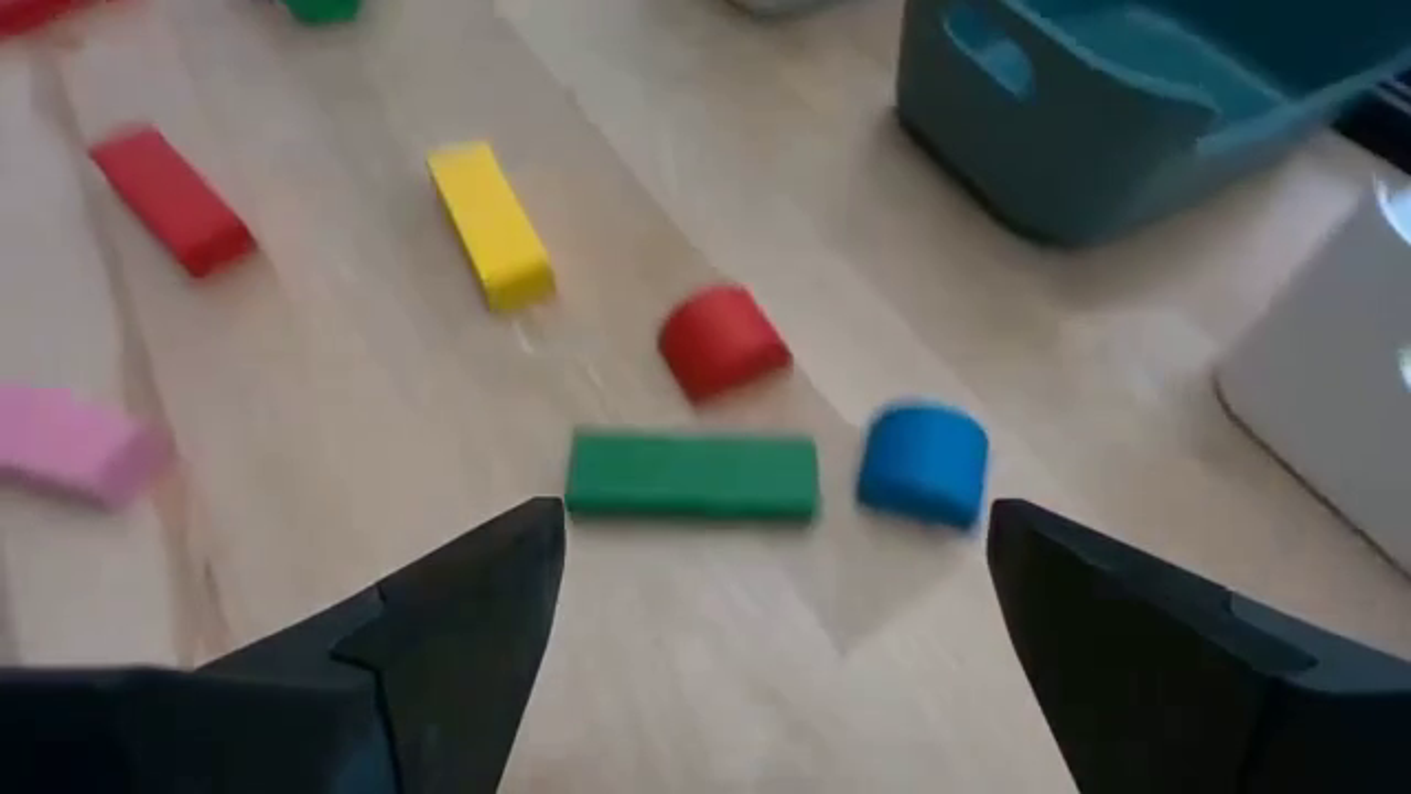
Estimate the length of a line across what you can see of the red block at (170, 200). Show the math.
Actual size ~ 2.6 cm
Edge pixels: (144, 224), (198, 175)
Apparent size = sqrt((198 - 144)**2 + (224 - 175)**2) = 73 px
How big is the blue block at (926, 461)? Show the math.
Actual size ~ 3.5 cm
Edge pixels: (864, 452), (984, 471)
Apparent size = sqrt((984 - 864)**2 + (471 - 452)**2) = 121 px
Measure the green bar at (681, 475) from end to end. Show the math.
Actual size ~ 7.2 cm
Edge pixels: (570, 472), (817, 479)
Apparent size = sqrt((817 - 570)**2 + (479 - 472)**2) = 247 px
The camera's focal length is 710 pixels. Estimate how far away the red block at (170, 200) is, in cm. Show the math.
Distance from the camera = focal length * actual size / apparent size = 710 * 2.6 / 73 = 25.3 cm
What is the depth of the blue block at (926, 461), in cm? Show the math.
Distance from the camera = focal length * actual size / apparent size = 710 * 3.5 / 121 = 20.5 cm
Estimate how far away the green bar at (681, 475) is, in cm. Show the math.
Distance from the camera = focal length * actual size / apparent size = 710 * 7.2 / 247 = 20.7 cm
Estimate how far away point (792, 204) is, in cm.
29.1
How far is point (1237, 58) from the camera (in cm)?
34.5
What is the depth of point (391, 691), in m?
0.060
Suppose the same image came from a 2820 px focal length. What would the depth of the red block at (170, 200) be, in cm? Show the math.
Distance from the camera = focal length * actual size / apparent size = 2820 * 2.6 / 73 = 100.4 cm
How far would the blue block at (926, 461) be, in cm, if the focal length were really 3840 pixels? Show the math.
Distance from the camera = focal length * actual size / apparent size = 3840 * 3.5 / 121 = 111.1 cm
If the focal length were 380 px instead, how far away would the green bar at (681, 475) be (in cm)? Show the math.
Distance from the camera = focal length * actual size / apparent size = 380 * 7.2 / 247 = 11.1 cm
